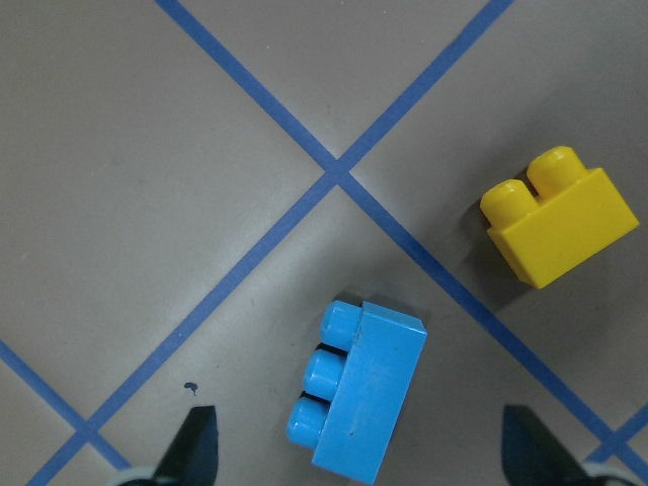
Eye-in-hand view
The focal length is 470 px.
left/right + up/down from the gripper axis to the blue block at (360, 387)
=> Right by 0.2 inches and down by 1.3 inches.
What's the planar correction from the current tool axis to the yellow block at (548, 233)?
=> Right by 4.1 inches and up by 2.1 inches.
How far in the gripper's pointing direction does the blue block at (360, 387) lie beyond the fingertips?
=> 3.9 inches.
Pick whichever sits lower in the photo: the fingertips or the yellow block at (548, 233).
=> The fingertips.
